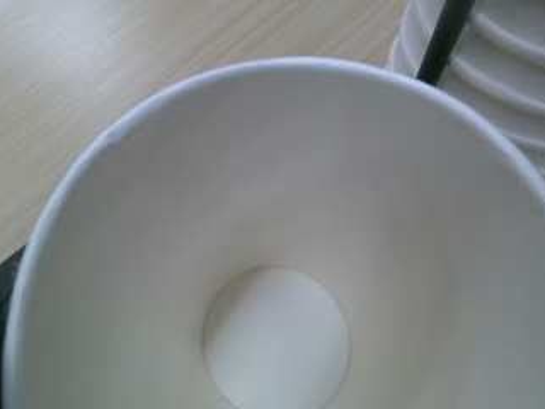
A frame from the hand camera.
Distance of the surface at [7, 201] from camera < 4 in? Answer yes or no.
Answer:
no
What's the depth of the surface at [482, 26] in this frame in inches? No need to be exact.
Answer:
4 in
Order the surface at [40, 196] and the surface at [382, 50] by distance to the camera: which is closest?
Answer:
the surface at [40, 196]
